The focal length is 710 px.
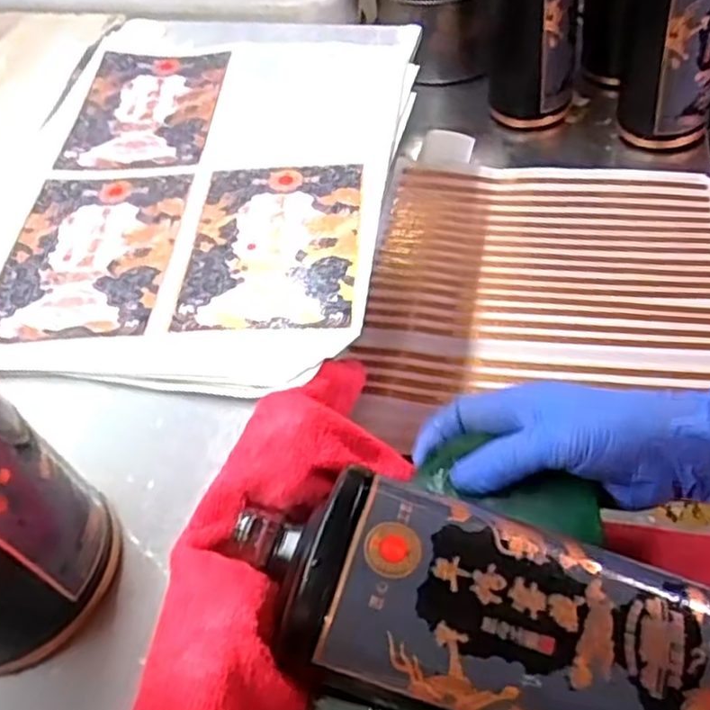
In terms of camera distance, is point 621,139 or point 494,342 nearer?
point 494,342

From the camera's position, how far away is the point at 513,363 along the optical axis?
48.0cm

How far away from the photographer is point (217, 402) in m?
0.344

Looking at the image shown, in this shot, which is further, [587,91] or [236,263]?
[587,91]

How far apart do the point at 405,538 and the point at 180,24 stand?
50.7cm

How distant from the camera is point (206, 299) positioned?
0.381 m

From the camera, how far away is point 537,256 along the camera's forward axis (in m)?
0.543

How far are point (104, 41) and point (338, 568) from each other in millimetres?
470

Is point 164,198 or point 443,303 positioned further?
point 443,303

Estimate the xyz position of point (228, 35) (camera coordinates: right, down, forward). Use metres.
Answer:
(-0.100, -0.254, 0.567)

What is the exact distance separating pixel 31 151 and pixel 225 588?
0.358 m

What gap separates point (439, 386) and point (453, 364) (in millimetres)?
20

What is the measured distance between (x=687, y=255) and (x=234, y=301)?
1.132 feet

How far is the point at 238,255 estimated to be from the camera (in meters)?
0.401

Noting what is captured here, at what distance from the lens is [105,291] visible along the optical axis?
1.298ft

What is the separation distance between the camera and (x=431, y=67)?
0.707 m

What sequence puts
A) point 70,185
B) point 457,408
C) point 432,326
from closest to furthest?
point 457,408 → point 70,185 → point 432,326

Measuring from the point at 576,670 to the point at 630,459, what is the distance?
103 millimetres

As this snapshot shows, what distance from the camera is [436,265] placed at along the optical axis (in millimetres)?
548

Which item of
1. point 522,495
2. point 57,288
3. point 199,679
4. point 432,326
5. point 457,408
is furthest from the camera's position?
point 432,326

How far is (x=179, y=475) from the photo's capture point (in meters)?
0.325

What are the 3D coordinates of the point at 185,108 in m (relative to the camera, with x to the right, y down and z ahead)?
(-0.118, -0.173, 0.503)

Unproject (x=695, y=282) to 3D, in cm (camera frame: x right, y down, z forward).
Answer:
(24.8, -5.3, 49.6)
